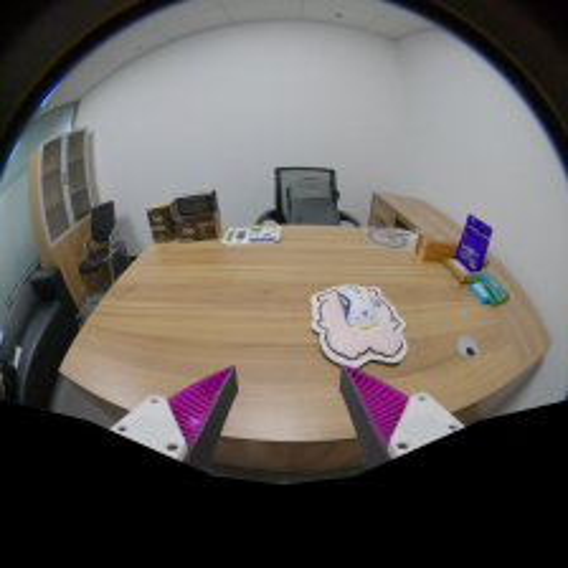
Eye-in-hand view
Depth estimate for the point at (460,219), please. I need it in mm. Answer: 1002 millimetres or so.
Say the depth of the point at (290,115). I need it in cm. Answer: Looks like 142.8 centimetres.
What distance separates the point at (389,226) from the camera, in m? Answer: Depth: 1.244 metres.
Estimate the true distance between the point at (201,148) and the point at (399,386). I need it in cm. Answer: It comes to 212.5 centimetres.
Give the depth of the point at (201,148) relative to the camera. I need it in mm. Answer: Depth: 1619 millimetres.
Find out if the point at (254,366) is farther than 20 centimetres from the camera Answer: yes
